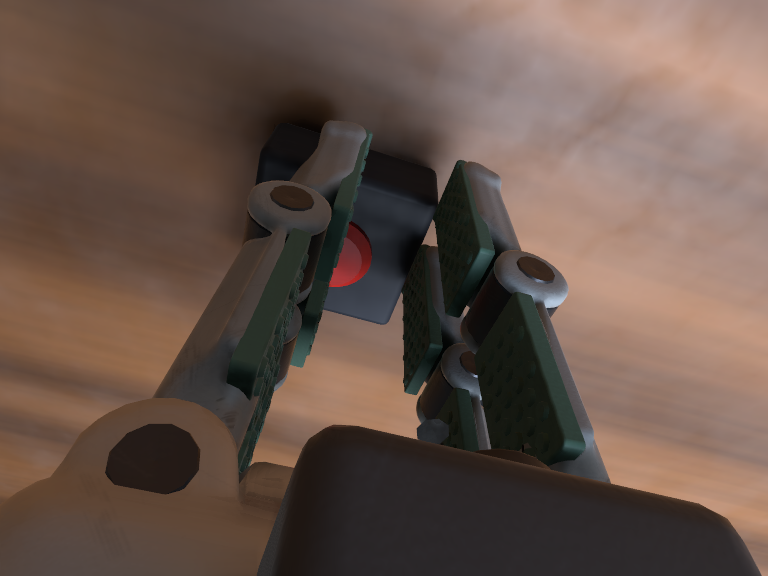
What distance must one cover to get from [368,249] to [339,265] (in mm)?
11

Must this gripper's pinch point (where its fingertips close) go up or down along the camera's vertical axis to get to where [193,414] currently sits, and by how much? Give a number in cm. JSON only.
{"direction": "down", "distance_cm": 2.4}

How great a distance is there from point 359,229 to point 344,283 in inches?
0.81

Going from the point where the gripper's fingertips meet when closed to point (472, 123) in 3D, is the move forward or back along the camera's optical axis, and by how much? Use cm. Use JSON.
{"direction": "forward", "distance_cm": 2.6}

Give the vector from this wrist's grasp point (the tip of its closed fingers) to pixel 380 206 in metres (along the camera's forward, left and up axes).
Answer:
(0.018, 0.002, 0.015)

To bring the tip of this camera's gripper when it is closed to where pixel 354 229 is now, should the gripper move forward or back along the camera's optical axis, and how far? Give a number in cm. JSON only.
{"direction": "forward", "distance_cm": 2.0}

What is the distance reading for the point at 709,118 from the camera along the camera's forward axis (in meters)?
0.16

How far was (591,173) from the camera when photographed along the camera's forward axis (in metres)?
0.17

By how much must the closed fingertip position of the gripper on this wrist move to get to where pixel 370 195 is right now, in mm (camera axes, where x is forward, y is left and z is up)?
(16, 5, 19)

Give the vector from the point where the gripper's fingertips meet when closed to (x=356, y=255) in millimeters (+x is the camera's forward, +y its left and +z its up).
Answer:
(23, 10, 0)

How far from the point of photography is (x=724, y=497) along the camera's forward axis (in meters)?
0.29

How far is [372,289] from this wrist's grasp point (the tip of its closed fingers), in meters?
0.04

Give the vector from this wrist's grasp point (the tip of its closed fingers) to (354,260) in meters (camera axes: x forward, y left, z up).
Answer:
(0.025, 0.010, -0.001)

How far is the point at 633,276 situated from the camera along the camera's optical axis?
196 millimetres

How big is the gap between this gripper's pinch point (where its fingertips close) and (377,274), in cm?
3.5

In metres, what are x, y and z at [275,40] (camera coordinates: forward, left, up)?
(0.149, 0.034, 0.077)

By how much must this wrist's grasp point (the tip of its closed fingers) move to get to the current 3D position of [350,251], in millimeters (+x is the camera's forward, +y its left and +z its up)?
(23, 12, 1)

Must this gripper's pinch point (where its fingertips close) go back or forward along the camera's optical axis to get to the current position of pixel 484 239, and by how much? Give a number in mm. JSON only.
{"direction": "back", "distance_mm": 31}

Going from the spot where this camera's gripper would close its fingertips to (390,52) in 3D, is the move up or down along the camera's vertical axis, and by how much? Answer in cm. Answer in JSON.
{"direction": "up", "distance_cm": 6.2}
